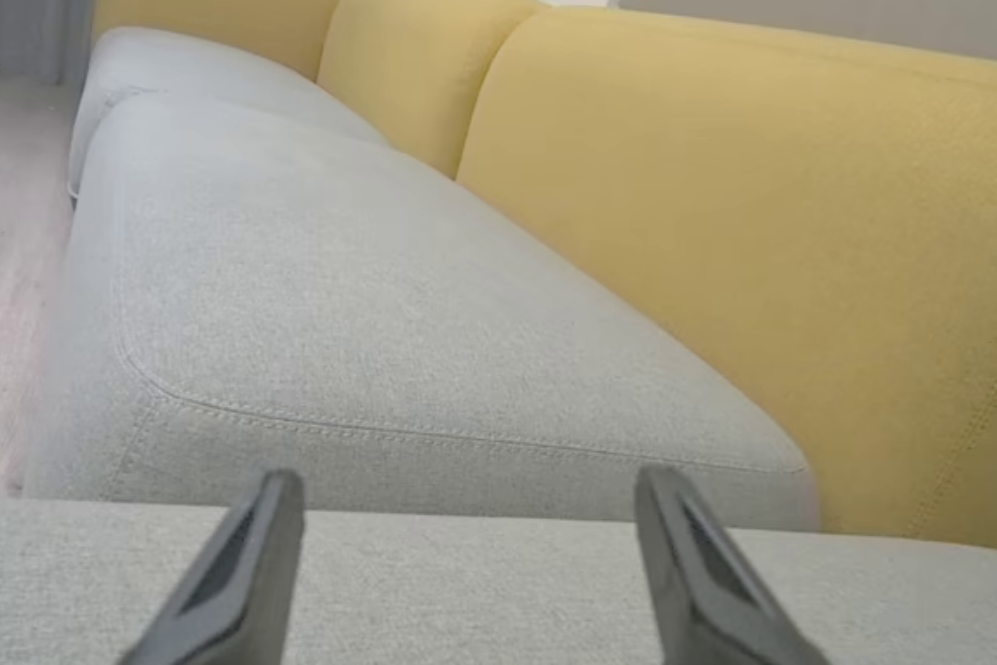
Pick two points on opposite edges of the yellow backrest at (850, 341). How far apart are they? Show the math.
True size ≈ 43.2 cm
Endpoints: (823, 508), (899, 49)
Size in pixels = √((899 − 823)² + (508 − 49)²) = 465 px
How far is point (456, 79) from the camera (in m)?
1.551
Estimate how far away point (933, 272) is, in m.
0.666
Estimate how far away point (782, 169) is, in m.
0.828
